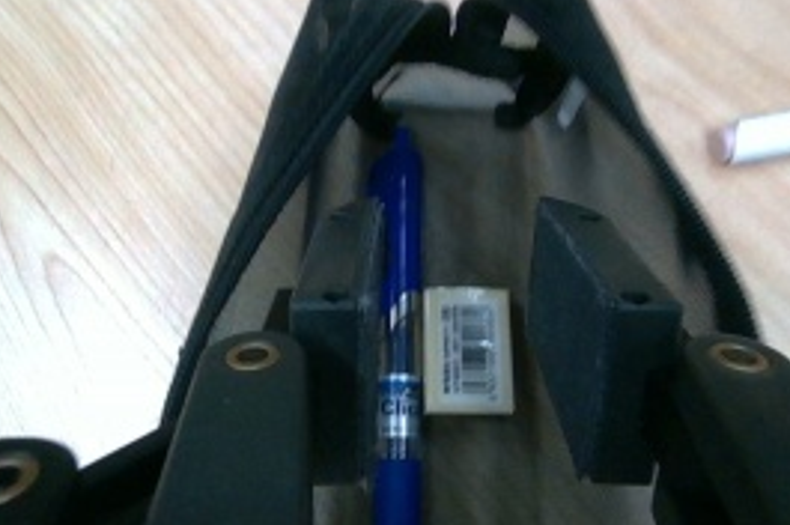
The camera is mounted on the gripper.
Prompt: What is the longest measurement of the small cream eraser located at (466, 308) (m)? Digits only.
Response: 0.032

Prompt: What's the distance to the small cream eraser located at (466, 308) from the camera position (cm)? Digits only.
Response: 17.0

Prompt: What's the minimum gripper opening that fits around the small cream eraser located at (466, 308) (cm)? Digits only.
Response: 2.2

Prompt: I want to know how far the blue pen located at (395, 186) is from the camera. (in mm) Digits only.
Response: 188

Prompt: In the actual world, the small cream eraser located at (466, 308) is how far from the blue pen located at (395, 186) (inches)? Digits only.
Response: 1.7

